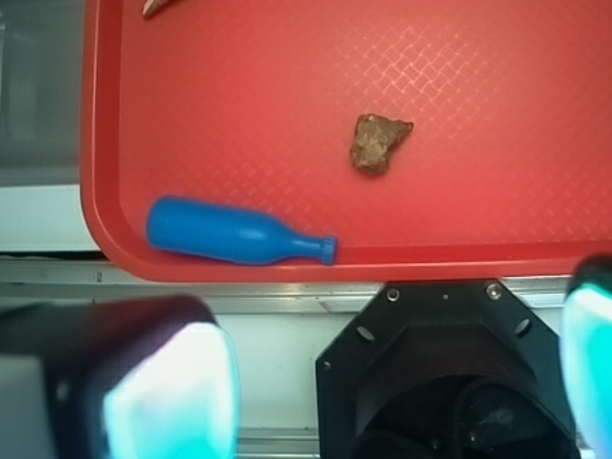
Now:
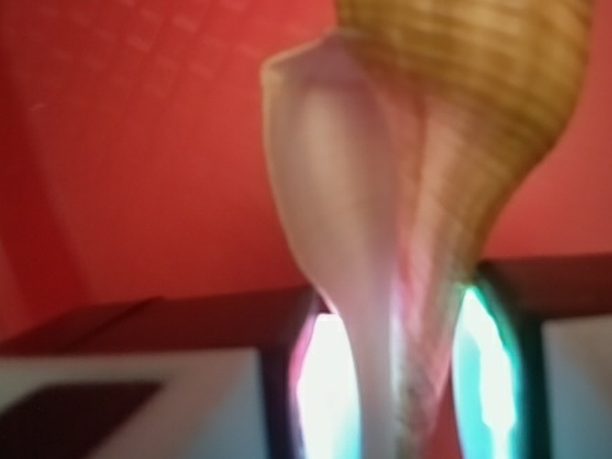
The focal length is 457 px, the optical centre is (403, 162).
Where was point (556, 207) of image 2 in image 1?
[293, 12]
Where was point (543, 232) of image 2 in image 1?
[285, 19]
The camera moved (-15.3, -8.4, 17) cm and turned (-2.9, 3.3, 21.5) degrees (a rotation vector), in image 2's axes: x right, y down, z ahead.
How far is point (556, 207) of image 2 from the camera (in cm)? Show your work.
Same point in image 1: (293, 12)
Lens distortion: small
Corrected for the turn = (293, 12) rotated by (2.9, -3.3, -21.5) degrees = (210, 41)
Disparity in x = 210 - 556 = -346 px
Pixels from centre = 210 - 403 = -193 px
Depth = (focal length × move right - pixels from centre × move ahead) / disparity = (457 × (-15.3) - (-193) × 17) / (-346) = (-6992.1 - (-3281)) / (-346) = -3711.1 / (-346) = 10.7 cm
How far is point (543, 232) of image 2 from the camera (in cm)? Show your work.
Same point in image 1: (285, 19)
Lens distortion: small
Corrected for the turn = (285, 19) rotated by (2.9, -3.3, -21.5) degrees = (205, 51)
Disparity in x = 205 - 543 = -338 px
Pixels from centre = 205 - 403 = -198 px
Depth = (focal length × move right - pixels from centre × move ahead) / disparity = (457 × (-15.3) - (-198) × 17) / (-338) = (-6992.1 - (-3366)) / (-338) = -3626.1 / (-338) = 10.7 cm
